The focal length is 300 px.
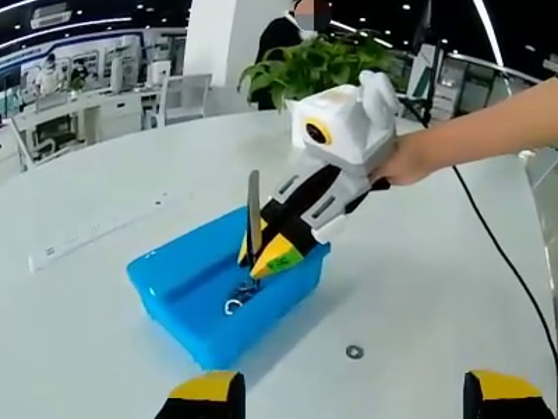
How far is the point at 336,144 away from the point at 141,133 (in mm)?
917

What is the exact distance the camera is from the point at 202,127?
0.988m

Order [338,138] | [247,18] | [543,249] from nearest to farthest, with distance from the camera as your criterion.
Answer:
[338,138]
[543,249]
[247,18]

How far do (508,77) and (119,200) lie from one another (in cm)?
643.3

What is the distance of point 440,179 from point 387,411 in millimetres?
640

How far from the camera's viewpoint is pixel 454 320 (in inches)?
9.93

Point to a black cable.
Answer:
(504, 256)

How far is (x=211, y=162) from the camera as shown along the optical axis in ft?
2.123

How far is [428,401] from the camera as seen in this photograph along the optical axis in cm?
17.3

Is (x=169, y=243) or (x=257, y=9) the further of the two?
(x=257, y=9)

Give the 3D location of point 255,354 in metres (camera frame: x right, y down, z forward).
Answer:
(-0.024, 0.118, 0.226)

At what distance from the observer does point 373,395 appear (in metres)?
0.185

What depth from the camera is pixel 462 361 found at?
0.205 metres

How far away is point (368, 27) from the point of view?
4.535m

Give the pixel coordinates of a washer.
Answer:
[356, 351]

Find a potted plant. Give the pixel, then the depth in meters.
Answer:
(311, 63), 0.634 meters

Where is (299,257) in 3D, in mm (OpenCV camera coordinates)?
(17, 41, 249)

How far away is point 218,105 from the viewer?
296.7 cm

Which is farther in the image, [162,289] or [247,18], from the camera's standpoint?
[247,18]

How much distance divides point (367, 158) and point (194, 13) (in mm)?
3825
